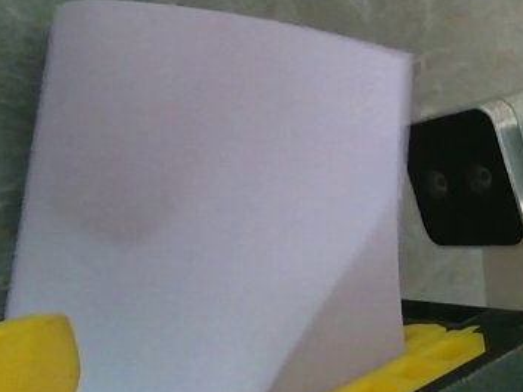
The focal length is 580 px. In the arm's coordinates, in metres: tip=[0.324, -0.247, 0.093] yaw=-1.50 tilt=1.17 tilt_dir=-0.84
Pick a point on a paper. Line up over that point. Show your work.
Paper: at (202, 230)
Spot straight below the gripper: (179, 323)
Gap right in the picture ≈ 0.001 m
Gap up in the picture ≈ 0.018 m
Picture right, in the arm's axes = (cos(yaw), sin(yaw)) = (cos(-1.50), sin(-1.50)) = (0.071, -0.997)
Picture up, in the arm's axes = (-sin(yaw), cos(yaw)) = (0.997, 0.071)
Move = gap right * picture right + gap up * picture up = 0.001 * (0.071, -0.997) + 0.018 * (0.997, 0.071) = (0.018, 0.000) m
Goal = tip + move = (0.324, -0.247) + (0.018, 0.000) = (0.342, -0.247) m
Distance to move = sqrt(0.018^2 + 0.000^2) = 0.018 m
Already lined up (within 0.02 m)? 0.018 < 0.02, so yes
